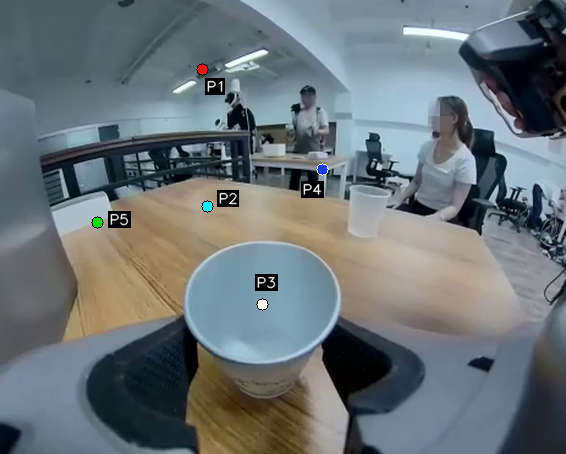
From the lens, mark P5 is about 327mm away.
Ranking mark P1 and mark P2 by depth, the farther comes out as mark P1.
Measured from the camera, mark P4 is 1421mm away.
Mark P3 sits 107mm from the camera.
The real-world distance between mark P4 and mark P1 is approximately 5166mm.
